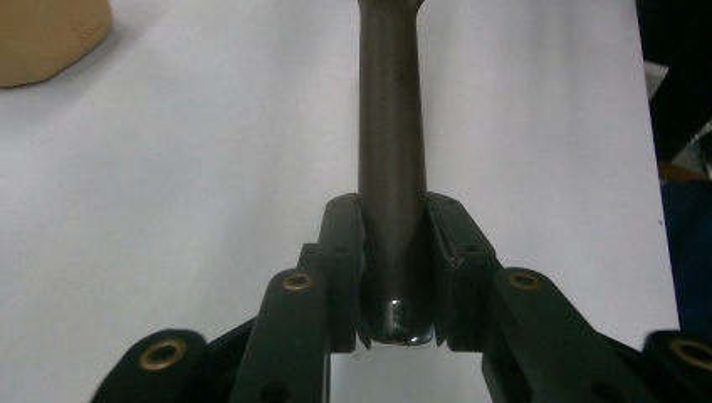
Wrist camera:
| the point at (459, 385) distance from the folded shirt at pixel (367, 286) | not visible |
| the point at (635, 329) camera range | 6 inches |
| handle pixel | (392, 168) |
